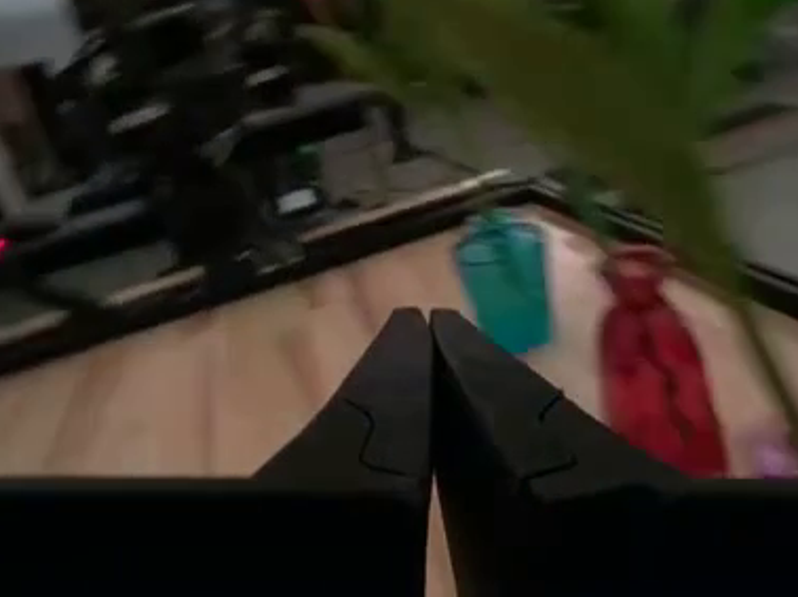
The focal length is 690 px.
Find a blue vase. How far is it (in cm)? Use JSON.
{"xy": [501, 247], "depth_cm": 48.0}
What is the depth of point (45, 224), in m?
1.106
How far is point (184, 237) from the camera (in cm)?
74.7
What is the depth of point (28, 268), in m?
1.069
